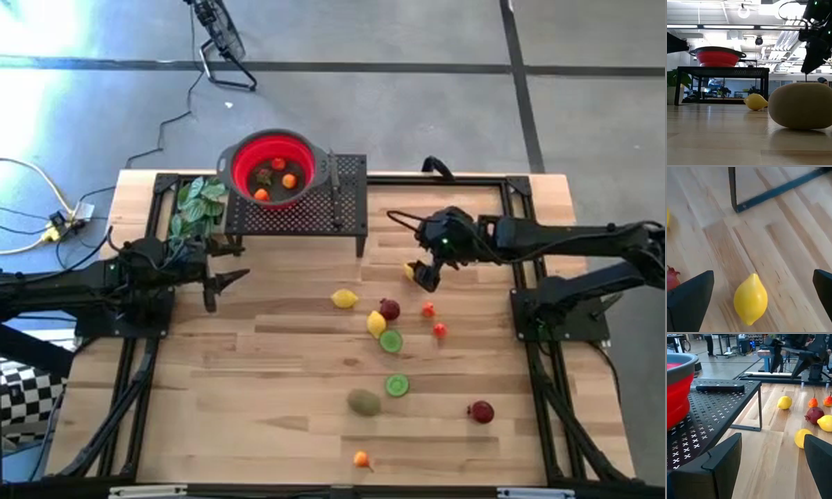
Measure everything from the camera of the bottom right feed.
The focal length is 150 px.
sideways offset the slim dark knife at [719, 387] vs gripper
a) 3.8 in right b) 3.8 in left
b)
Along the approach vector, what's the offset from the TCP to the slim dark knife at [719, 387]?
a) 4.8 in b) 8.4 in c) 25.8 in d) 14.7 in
b)
